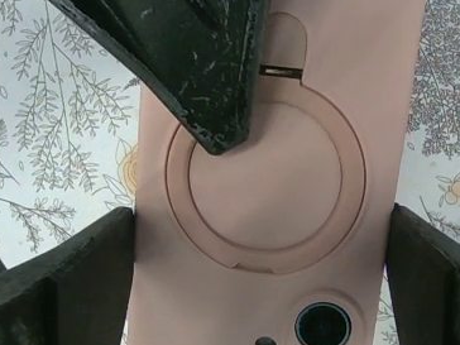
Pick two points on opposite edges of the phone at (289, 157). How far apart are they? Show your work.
Physical size ≈ 7.4 cm
Opposite edges: (139, 135), (398, 173)
Size in the image = √((398 - 139)² + (173 - 135)²) = 262 px
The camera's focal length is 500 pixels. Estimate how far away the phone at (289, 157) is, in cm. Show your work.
Distance from the camera = focal length · physical size / size in the image = 500 · 7.4 / 262 = 14.1 cm
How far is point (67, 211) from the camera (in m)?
0.313
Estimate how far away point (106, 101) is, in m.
0.310
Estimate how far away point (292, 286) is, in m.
0.141
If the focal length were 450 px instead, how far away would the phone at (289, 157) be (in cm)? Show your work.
Distance from the camera = focal length · physical size / size in the image = 450 · 7.4 / 262 = 12.7 cm
